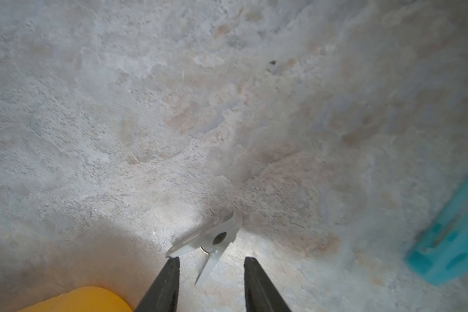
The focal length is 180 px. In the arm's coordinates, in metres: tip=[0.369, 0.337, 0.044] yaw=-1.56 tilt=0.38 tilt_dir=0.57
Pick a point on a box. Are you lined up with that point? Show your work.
Box: pixel (76, 299)
Where the gripper would land: (221, 237)
Error right in the picture ≈ -0.105 m
Error up in the picture ≈ -0.049 m
Picture right, in the arm's axes = (cos(yaw), sin(yaw)) = (cos(-1.56), sin(-1.56)) = (0.011, -1.000)
Picture up, in the arm's axes = (-sin(yaw), cos(yaw)) = (1.000, 0.011)
Move = error right × picture right + error up × picture up = -0.105 × (0.011, -1.000) + (-0.049) × (1.000, 0.011) = (-0.050, 0.104) m
Target = tip + move = (0.369, 0.337) + (-0.050, 0.104) = (0.319, 0.441) m
Length of the move = √((-0.050)² + 0.104²) = 0.115 m
Lined up (within 0.02 m)? 0.115 ≥ 0.02, so no
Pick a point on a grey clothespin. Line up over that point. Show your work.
Grey clothespin: pixel (228, 228)
Where the gripper would land: (221, 237)
Error right in the picture ≈ 0.005 m
Error up in the picture ≈ 0.007 m
Picture right, in the arm's axes = (cos(yaw), sin(yaw)) = (cos(-1.56), sin(-1.56)) = (0.011, -1.000)
Picture up, in the arm's axes = (-sin(yaw), cos(yaw)) = (1.000, 0.011)
Move = error right × picture right + error up × picture up = 0.005 × (0.011, -1.000) + 0.007 × (1.000, 0.011) = (0.007, -0.005) m
Target = tip + move = (0.369, 0.337) + (0.007, -0.005) = (0.376, 0.332) m
Length of the move = √(0.007² + (-0.005)²) = 0.009 m
Lined up to begin with (within 0.02 m)? 0.009 < 0.02, so yes
